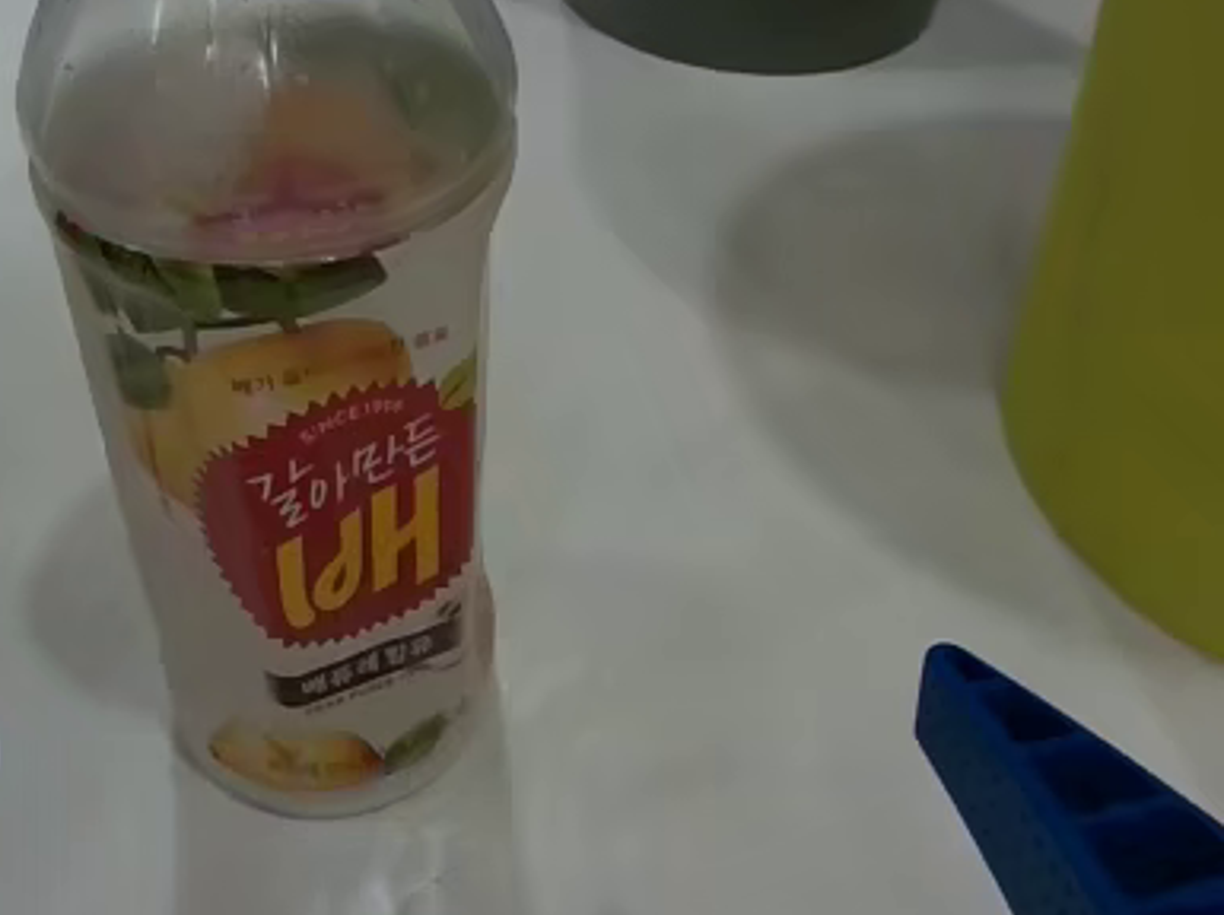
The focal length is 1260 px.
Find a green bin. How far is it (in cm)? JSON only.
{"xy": [1149, 338], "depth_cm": 25.6}
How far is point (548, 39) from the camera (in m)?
0.480
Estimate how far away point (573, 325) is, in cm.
35.8
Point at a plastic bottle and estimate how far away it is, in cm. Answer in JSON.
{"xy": [287, 236], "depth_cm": 15.1}
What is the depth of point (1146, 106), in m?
0.241
